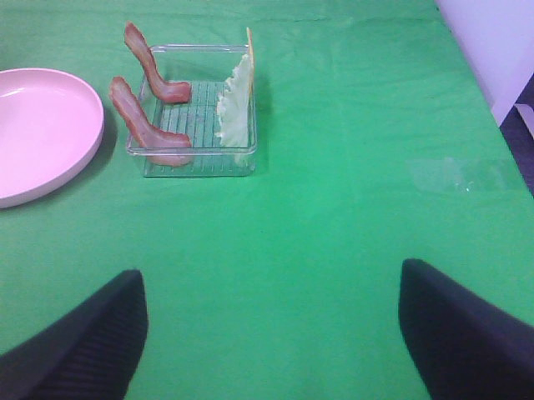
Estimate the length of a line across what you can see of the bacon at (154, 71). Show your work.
Real span ≈ 10.3 cm
Opposite edges: (124, 38), (183, 102)
Span in pixels = √((183 − 124)² + (102 − 38)²) = 87 px
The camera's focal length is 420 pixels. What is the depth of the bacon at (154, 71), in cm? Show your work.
Distance from the camera = focal length × real span ÷ span in pixels = 420 × 10.3 ÷ 87 = 49.7 cm
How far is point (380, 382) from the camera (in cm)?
33.3
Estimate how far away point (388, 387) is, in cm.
33.1
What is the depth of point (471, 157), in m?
0.497
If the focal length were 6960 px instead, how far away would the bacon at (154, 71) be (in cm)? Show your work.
Distance from the camera = focal length × real span ÷ span in pixels = 6960 × 10.3 ÷ 87 = 824.0 cm
